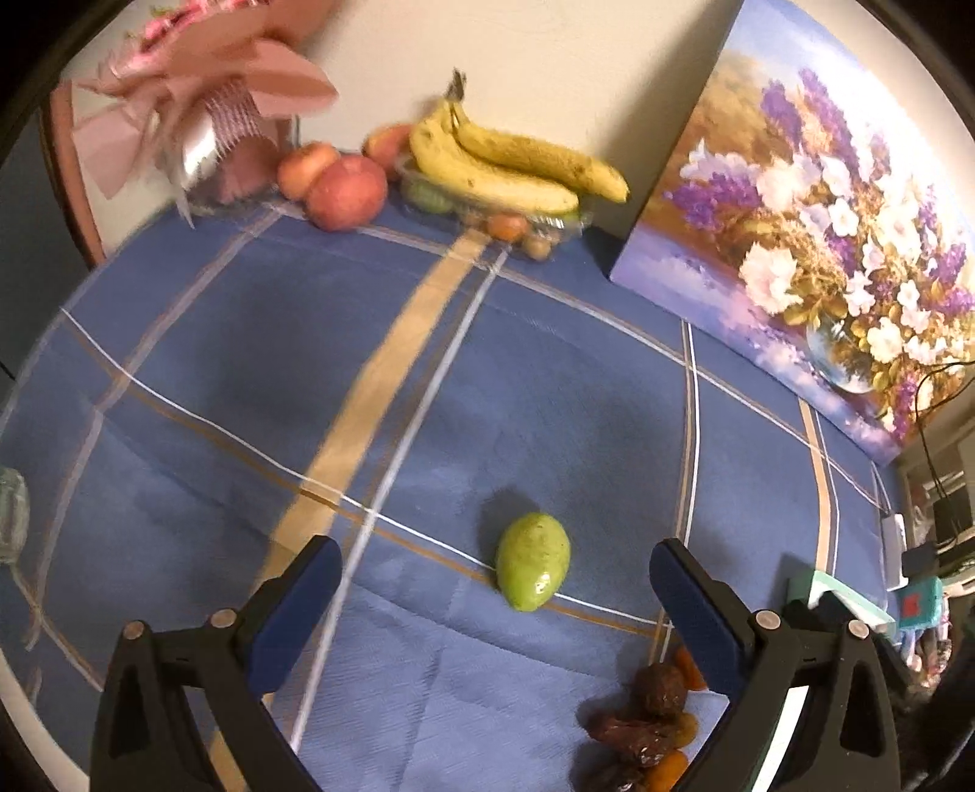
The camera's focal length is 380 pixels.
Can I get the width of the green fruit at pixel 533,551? I'd say 35mm.
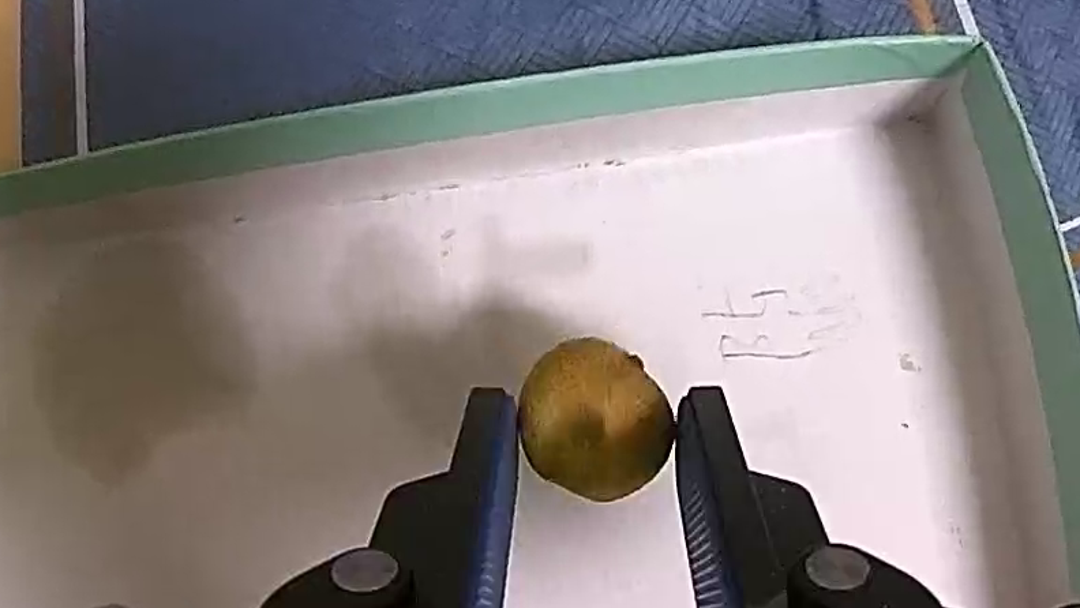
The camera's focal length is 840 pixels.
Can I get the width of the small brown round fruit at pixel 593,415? I'd say 23mm.
